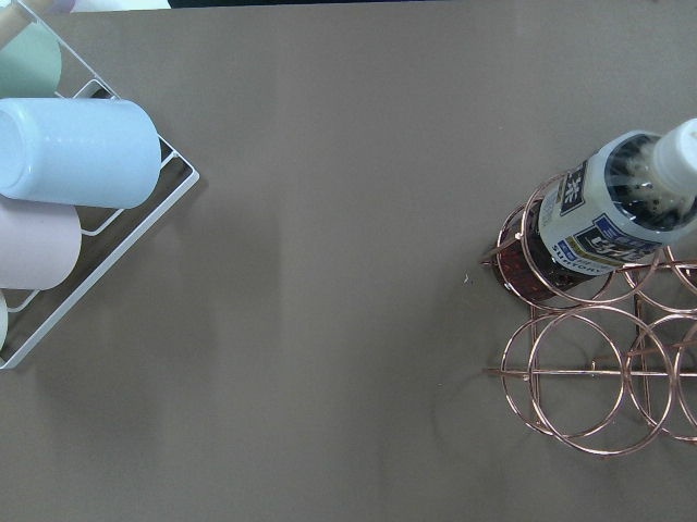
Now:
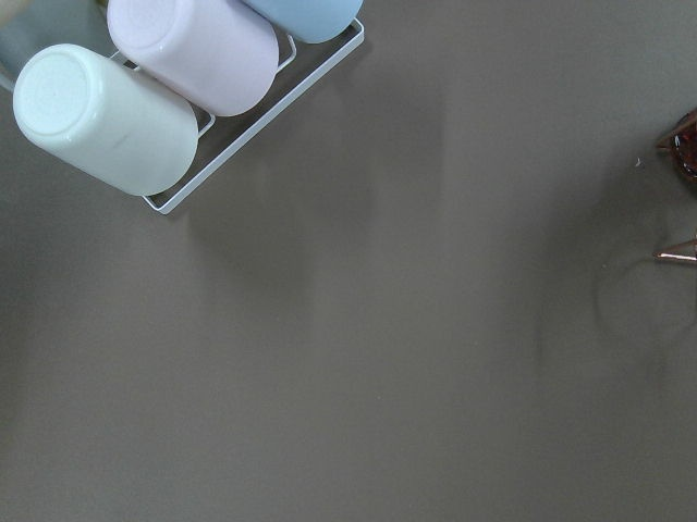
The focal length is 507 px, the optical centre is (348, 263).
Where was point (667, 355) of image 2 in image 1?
[504, 468]
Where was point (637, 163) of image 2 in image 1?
[465, 279]
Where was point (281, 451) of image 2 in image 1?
out of view
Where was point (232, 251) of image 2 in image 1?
[79, 400]
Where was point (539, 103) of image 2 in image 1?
[369, 227]
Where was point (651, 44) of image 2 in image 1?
[473, 159]
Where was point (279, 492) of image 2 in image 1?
out of view
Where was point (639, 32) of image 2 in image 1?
[461, 148]
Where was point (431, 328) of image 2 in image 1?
[276, 462]
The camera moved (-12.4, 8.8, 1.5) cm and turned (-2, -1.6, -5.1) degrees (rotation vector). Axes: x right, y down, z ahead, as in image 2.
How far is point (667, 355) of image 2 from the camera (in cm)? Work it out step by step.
In image 1: (504, 468)
Lens distortion: small
Without the rotation = (504, 468) rotated by (2, 1.6, 5.1) degrees = (499, 463)
Disparity in x = 499 − 667 = -168 px
Pixels from centre = 499 − 348 = 151 px
Depth = (focal length × move right − pixels from centre × move ahead) / disparity = (507 × (-12.4) − 151 × 1.5) / (-168) = (-6286.8 − 226.5) / (-168) = -6513.3 / (-168) = 38.8 cm
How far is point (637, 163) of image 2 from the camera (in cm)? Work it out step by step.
In image 1: (465, 279)
Lens distortion: small
Without the rotation = (465, 279) rotated by (2, 1.6, 5.1) degrees = (479, 272)
Disparity in x = 479 − 637 = -158 px
Pixels from centre = 479 − 348 = 131 px
Depth = (focal length × move right − pixels from centre × move ahead) / disparity = (507 × (-12.4) − 131 × 1.5) / (-158) = (-6286.8 − 196.5) / (-158) = -6483.3 / (-158) = 41.0 cm
